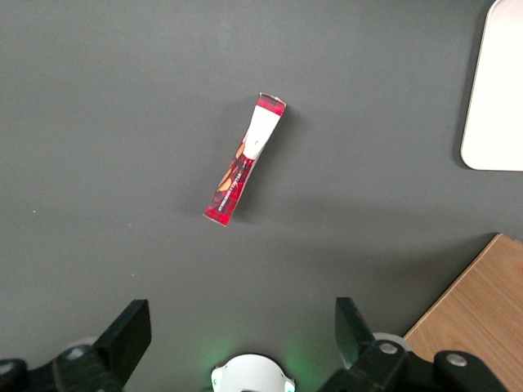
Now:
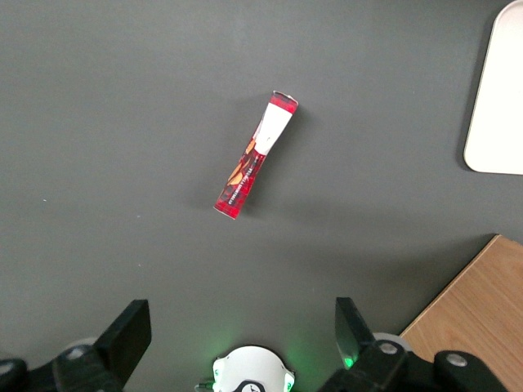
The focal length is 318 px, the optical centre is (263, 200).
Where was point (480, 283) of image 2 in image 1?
[481, 285]
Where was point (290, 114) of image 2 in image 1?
[278, 116]
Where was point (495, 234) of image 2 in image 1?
[496, 233]
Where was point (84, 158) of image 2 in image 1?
[72, 167]
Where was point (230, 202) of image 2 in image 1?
[220, 208]
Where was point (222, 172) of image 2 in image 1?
[213, 178]
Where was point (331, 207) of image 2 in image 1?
[326, 210]
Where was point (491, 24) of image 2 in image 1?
[484, 17]
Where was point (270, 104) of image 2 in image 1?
[257, 107]
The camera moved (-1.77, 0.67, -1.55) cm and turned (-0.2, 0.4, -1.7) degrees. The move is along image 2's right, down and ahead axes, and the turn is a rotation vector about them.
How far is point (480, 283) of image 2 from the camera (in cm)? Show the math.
Match in image 1: (481, 285)
Lens distortion: small
With the camera's turn undone = (481, 285) rotated by (0.2, -0.4, 1.7) degrees = (475, 290)
Shift in y = 290 − 283 = 7 px, too small to triangulate
Depth by eye ≈ 55.4 cm
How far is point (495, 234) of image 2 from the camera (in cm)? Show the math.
Match in image 1: (496, 233)
Lens distortion: small
With the camera's turn undone = (496, 233) rotated by (0.2, -0.4, 1.7) degrees = (491, 239)
Shift in y = 239 − 234 = 5 px, too small to triangulate
Depth by eye ≈ 58.8 cm
